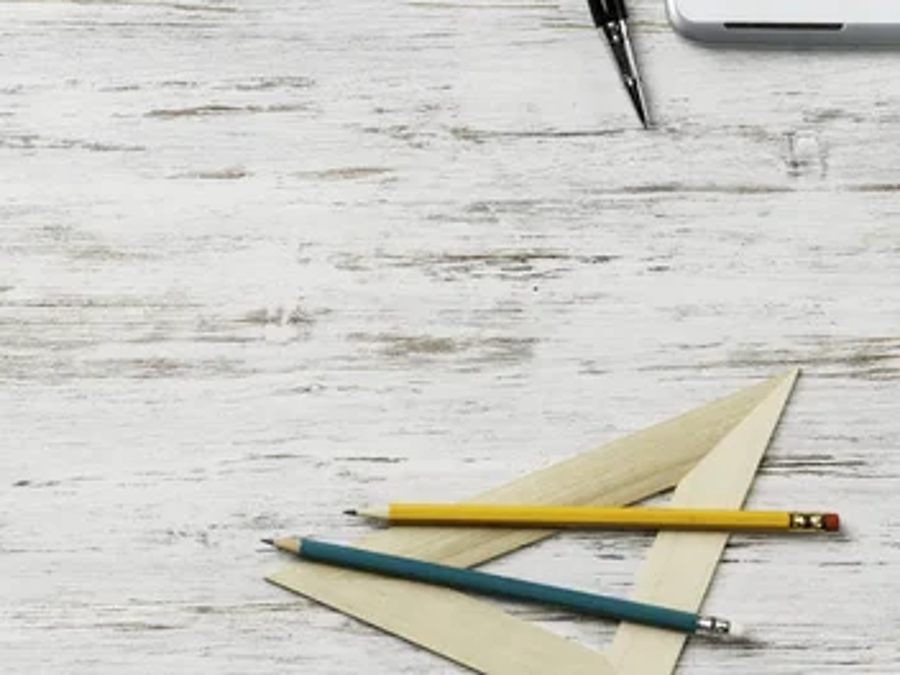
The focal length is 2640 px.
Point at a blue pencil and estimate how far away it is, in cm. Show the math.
Position in the image: (502, 589)
Edge pixels: (272, 543), (727, 630)
Size in pixels = sqrt((727 - 272)^2 + (630 - 543)^2) = 463 px
True size: about 17.8 cm
Depth = focal length * true size / size in pixels = 2640 * 17.8 / 463 = 101.5 cm
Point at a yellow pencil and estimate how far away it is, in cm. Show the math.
Position in the image: (594, 520)
Edge pixels: (354, 510), (839, 525)
Size in pixels = sqrt((839 - 354)^2 + (525 - 510)^2) = 485 px
True size: about 18.8 cm
Depth = focal length * true size / size in pixels = 2640 * 18.8 / 485 = 102.3 cm
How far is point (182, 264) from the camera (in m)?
1.04
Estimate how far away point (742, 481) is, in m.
1.02
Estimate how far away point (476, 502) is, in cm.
102.7
